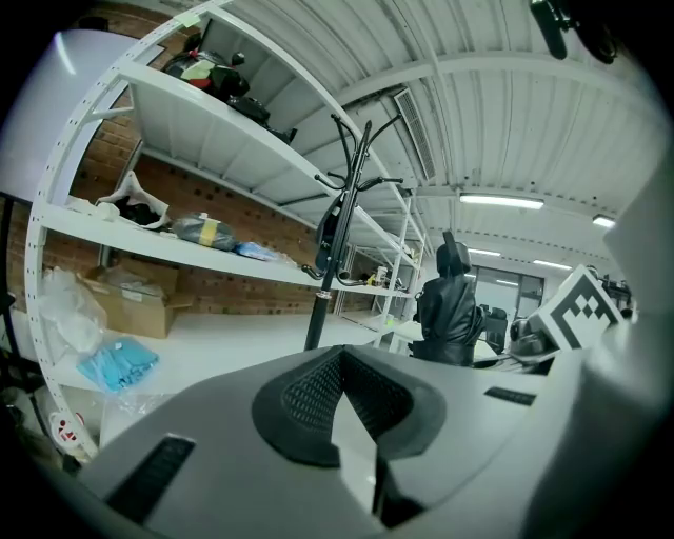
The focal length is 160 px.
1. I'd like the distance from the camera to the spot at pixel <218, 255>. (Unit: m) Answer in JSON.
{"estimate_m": 0.382}
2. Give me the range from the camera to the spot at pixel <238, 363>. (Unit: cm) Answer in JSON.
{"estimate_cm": 54.1}
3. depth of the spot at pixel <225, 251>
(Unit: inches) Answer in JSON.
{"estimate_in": 20.0}
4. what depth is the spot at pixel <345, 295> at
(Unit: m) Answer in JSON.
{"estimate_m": 2.083}
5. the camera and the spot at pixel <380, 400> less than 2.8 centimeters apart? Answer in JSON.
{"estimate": false}
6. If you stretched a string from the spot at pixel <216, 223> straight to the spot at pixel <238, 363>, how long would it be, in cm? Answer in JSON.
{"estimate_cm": 56.1}
